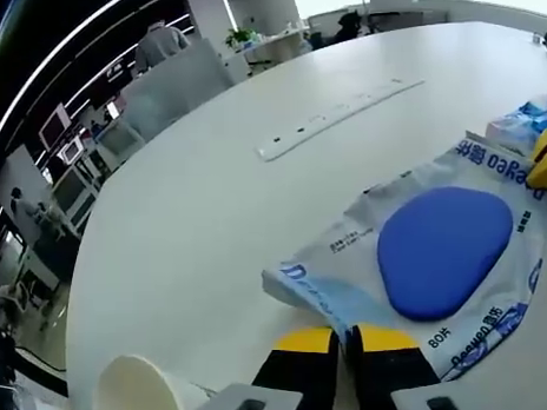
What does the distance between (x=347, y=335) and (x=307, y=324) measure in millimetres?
41

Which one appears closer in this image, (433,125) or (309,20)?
(433,125)

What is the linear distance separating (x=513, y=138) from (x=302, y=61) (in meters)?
0.682

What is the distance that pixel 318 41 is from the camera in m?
2.087

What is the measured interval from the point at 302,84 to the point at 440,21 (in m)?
2.213

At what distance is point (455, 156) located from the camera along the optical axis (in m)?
0.169

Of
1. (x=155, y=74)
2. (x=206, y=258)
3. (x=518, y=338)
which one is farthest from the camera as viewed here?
(x=155, y=74)

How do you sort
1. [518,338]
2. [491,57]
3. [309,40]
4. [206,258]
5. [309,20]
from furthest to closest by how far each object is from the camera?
1. [309,20]
2. [309,40]
3. [491,57]
4. [206,258]
5. [518,338]

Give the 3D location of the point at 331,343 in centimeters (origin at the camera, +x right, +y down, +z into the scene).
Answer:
(2.1, 5.5, 8.7)

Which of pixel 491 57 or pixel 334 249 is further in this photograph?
pixel 491 57

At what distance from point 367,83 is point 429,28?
2.723 feet

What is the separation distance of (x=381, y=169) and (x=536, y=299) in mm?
169

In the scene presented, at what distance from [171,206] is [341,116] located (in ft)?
0.852

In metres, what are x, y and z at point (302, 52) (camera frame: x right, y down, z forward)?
(0.195, -1.520, 2.152)

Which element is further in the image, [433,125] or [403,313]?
[433,125]

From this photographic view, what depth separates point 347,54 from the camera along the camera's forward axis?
60.0cm

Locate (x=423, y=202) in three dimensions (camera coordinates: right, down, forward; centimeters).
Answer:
(10.1, -0.3, 14.7)

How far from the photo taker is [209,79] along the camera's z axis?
96.6 cm

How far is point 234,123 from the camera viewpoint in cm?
46.0

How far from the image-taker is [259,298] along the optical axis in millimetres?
169

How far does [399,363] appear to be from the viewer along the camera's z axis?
0.064 metres

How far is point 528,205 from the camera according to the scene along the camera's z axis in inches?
4.18

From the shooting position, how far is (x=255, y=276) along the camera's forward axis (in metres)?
0.184
